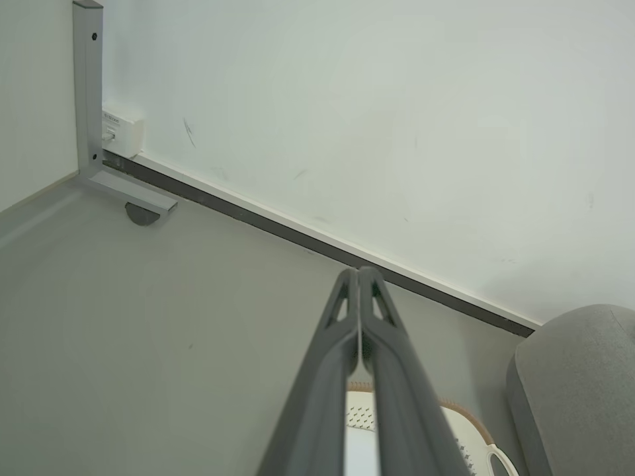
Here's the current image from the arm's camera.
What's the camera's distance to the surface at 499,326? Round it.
90cm
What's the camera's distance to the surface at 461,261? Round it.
82cm
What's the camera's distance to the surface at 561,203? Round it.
68cm
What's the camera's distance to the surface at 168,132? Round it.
78cm
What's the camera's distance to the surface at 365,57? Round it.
62cm
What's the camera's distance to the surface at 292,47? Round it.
63cm
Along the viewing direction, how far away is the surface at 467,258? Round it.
81cm
